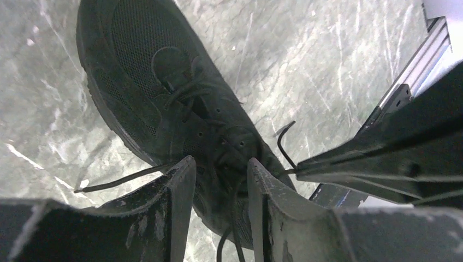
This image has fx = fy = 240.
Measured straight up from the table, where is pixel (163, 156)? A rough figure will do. 6 cm
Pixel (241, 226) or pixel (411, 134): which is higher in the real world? pixel (411, 134)
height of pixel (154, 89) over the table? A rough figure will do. 7 cm
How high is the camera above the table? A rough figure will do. 24 cm
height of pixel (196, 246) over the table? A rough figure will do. 0 cm
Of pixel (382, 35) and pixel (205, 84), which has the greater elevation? pixel (205, 84)
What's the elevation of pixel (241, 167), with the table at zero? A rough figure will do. 10 cm
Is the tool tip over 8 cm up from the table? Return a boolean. true
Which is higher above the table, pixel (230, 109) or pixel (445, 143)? pixel (445, 143)
